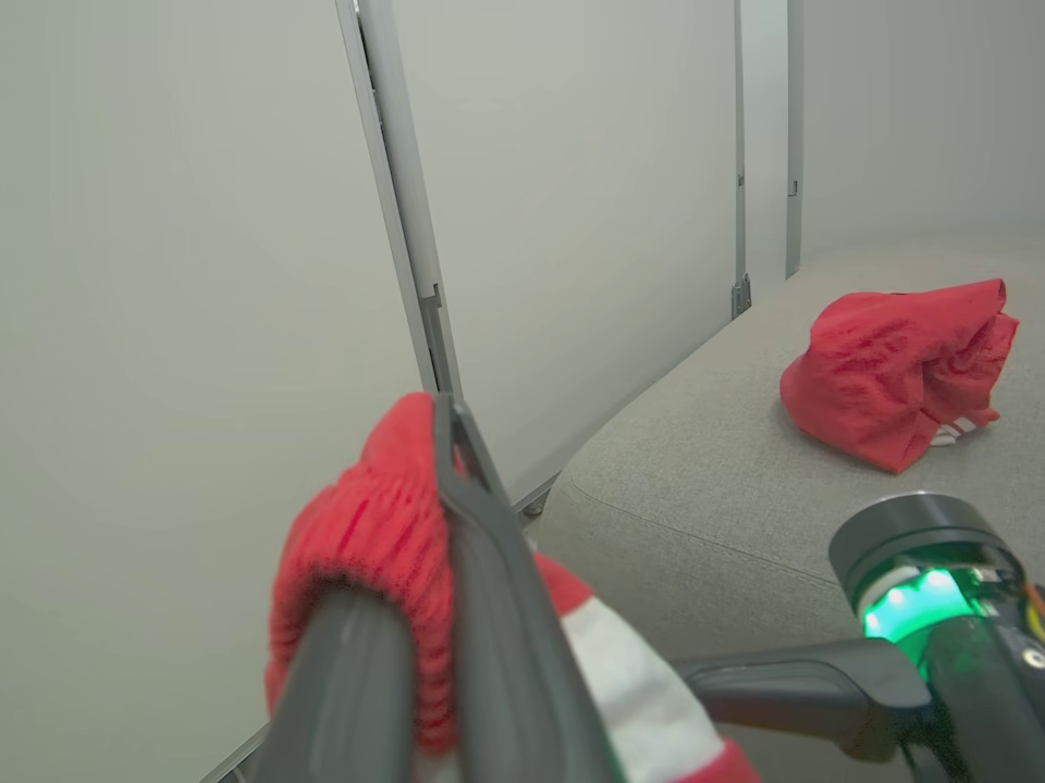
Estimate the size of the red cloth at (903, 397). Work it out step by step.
True size ≈ 13.5 cm
Edge pixels: (893, 293), (910, 463)
Size in the image = sqrt((910 - 893)^2 + (463 - 293)^2) = 171 px
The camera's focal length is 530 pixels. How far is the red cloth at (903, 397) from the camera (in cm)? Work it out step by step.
Distance = focal length * true size / size in the image = 530 * 13.5 / 171 = 41.8 cm
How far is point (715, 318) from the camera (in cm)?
144.7
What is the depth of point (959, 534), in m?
0.131
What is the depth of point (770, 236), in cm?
145.9
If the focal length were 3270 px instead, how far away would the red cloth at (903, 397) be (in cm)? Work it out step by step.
Distance = focal length * true size / size in the image = 3270 * 13.5 / 171 = 258.2 cm
